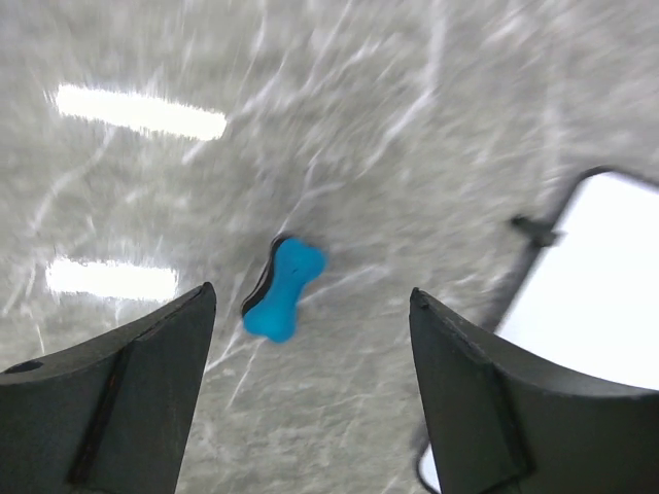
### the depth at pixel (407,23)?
0.276 m.

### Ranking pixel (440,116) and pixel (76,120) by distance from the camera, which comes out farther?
Pixel (440,116).

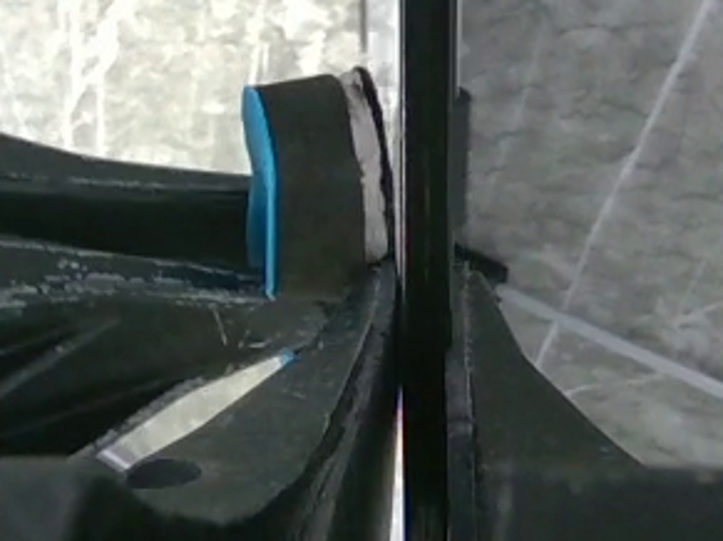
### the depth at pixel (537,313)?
0.329 m.

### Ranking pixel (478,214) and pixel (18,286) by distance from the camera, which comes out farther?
Pixel (478,214).

